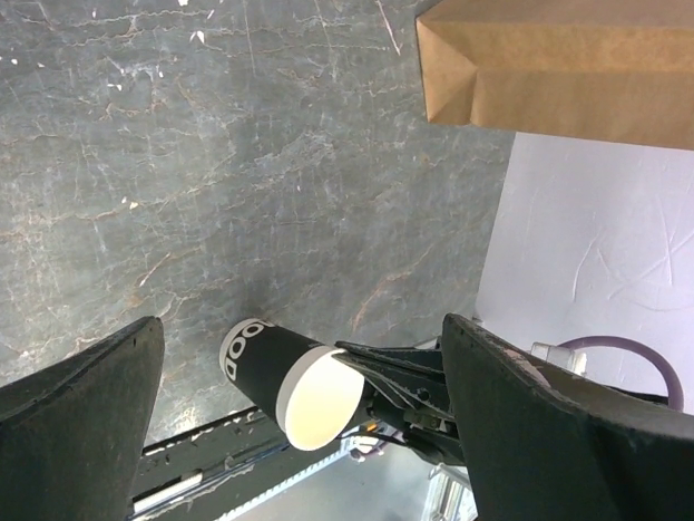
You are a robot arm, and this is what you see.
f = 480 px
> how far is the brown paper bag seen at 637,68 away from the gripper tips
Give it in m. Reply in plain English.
Straight-line range from the fingertips to the brown paper bag seen at 637,68: 0.435 m.
